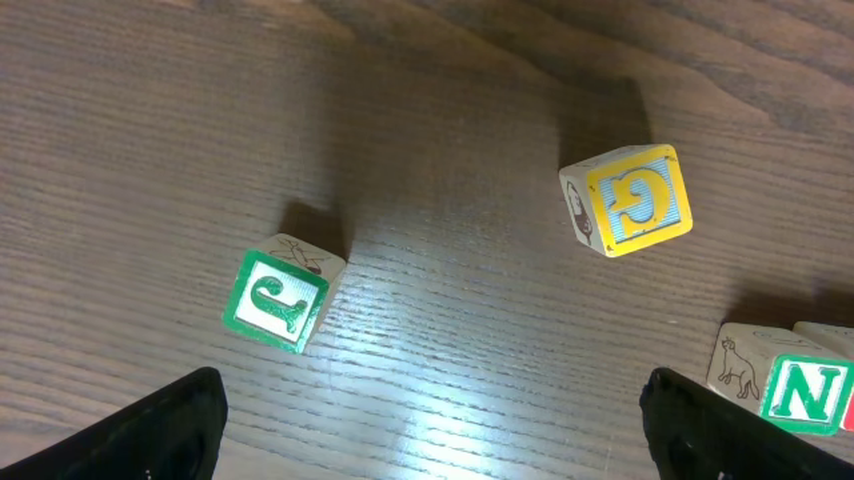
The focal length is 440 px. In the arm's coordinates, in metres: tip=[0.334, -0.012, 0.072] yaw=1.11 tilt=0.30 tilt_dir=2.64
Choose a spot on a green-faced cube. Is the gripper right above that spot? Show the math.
Green-faced cube: pixel (288, 275)
Going straight down, the gripper lands at: (425, 293)
Gap right in the picture ≈ -0.046 m
Gap up in the picture ≈ 0.014 m
Picture right, in the arm's axes = (cos(yaw), sin(yaw)) = (cos(1.11), sin(1.11)) = (0.445, 0.896)
Picture up, in the arm's axes = (-sin(yaw), cos(yaw)) = (-0.896, 0.445)
Move = gap right * picture right + gap up * picture up = -0.046 * (0.445, 0.896) + 0.014 * (-0.896, 0.445) = (-0.033, -0.035) m
New position = tip + move = (0.334, -0.012) + (-0.033, -0.035) = (0.301, -0.047) m
Length of the move = sqrt((-0.033)^2 + (-0.035)^2) = 0.048 m
Lined up (within 0.02 m)? 0.048 >= 0.02, so no
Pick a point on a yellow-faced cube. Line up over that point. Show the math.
Yellow-faced cube: pixel (623, 186)
Going straight down, the gripper lands at: (425, 293)
Gap right in the picture ≈ 0.063 m
Gap up in the picture ≈ 0.045 m
Picture right, in the arm's axes = (cos(yaw), sin(yaw)) = (cos(1.11), sin(1.11)) = (0.445, 0.896)
Picture up, in the arm's axes = (-sin(yaw), cos(yaw)) = (-0.896, 0.445)
Move = gap right * picture right + gap up * picture up = 0.063 * (0.445, 0.896) + 0.045 * (-0.896, 0.445) = (-0.012, 0.076) m
New position = tip + move = (0.334, -0.012) + (-0.012, 0.076) = (0.322, 0.064) m
Length of the move = sqrt((-0.012)^2 + 0.076^2) = 0.077 m
Lined up before the move (within 0.02 m)? 0.077 >= 0.02, so no
